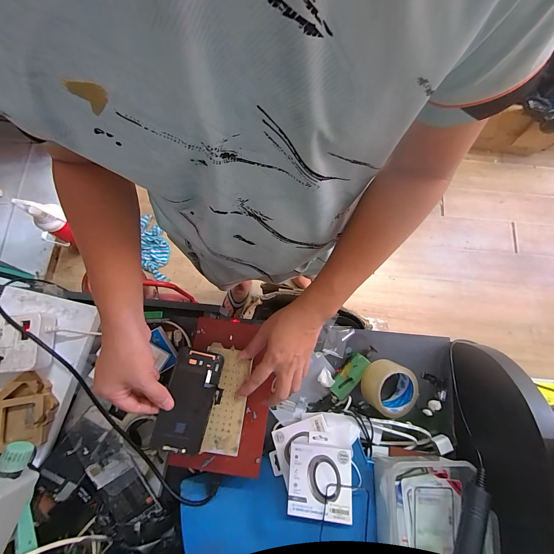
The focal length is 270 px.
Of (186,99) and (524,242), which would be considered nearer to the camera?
(186,99)

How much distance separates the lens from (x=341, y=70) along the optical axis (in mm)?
166

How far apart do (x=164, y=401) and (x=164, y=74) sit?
386 millimetres

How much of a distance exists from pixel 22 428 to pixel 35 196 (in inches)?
64.88

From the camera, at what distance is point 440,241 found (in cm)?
148.7

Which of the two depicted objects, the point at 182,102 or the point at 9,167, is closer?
the point at 182,102

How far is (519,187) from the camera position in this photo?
61.70 inches

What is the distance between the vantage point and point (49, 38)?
15.2cm

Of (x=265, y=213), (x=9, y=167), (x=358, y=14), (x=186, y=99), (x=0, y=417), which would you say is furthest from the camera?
(x=9, y=167)

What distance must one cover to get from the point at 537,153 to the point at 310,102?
7.139 feet

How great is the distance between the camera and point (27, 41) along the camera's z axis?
152 millimetres

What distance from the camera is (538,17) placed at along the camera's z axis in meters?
0.176

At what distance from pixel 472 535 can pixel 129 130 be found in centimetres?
65.7

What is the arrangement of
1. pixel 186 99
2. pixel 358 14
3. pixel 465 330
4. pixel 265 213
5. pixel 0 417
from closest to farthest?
1. pixel 358 14
2. pixel 186 99
3. pixel 265 213
4. pixel 0 417
5. pixel 465 330

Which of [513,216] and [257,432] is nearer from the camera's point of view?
[257,432]

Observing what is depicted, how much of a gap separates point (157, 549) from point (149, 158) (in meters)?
0.631

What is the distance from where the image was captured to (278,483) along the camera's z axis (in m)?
0.504

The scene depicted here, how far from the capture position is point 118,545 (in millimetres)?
467

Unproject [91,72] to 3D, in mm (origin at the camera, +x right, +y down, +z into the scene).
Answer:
(-114, -126, 167)

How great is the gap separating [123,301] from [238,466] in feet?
1.121

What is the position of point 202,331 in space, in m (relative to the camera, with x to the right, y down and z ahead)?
(-0.143, 0.106, 0.521)

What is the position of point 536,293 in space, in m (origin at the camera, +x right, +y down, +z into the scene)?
(1.350, 0.085, 1.406)

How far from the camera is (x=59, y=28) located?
0.148 metres
